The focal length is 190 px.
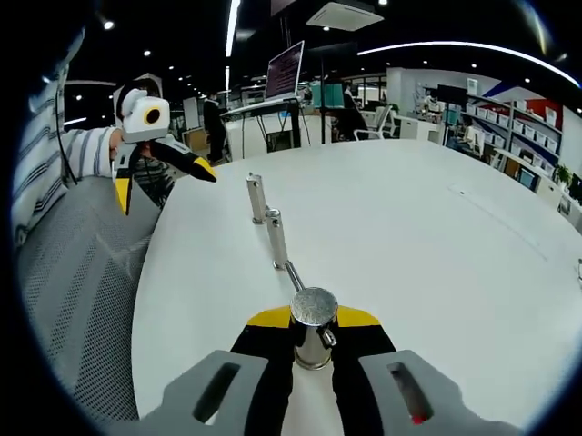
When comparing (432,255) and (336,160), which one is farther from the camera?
(336,160)

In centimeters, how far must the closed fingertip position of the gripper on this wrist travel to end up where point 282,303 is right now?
3.7

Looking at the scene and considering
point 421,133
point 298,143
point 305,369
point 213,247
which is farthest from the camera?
point 421,133

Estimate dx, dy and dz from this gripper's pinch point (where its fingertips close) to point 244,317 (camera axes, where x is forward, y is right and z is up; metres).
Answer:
(0.017, -0.054, -0.019)

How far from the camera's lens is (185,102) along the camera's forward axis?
4096 mm

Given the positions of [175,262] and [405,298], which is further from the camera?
[175,262]

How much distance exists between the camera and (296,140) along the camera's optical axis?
0.858 m

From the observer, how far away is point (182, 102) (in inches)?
158.79

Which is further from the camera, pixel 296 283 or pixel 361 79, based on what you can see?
pixel 361 79

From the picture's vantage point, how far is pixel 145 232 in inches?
10.28

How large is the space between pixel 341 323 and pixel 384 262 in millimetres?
123

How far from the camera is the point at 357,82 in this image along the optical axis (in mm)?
4631

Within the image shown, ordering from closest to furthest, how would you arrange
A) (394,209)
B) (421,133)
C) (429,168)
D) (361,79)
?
(394,209) < (429,168) < (421,133) < (361,79)

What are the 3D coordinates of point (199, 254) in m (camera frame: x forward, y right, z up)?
(0.209, -0.127, -0.040)

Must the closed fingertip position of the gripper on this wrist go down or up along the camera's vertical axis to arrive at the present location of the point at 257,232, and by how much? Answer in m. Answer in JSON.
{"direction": "up", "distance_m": 0.049}

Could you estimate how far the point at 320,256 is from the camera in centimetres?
19.9

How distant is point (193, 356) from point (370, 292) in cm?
16.3

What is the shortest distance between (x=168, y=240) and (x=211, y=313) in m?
0.160

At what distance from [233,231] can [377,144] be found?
62.1cm

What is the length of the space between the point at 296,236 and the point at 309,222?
3.3 cm

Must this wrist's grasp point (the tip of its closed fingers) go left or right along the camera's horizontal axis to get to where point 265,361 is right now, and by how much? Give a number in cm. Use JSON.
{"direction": "left", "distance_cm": 1.8}

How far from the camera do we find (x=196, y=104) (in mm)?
4303

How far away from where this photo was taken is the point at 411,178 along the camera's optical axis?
1.204 ft

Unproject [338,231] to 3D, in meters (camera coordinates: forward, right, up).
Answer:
(0.234, 0.044, -0.011)

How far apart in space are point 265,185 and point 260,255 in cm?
19.4

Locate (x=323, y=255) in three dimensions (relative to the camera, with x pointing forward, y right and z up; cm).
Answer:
(20.1, 2.1, -3.6)

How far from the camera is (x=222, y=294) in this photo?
0.532 ft
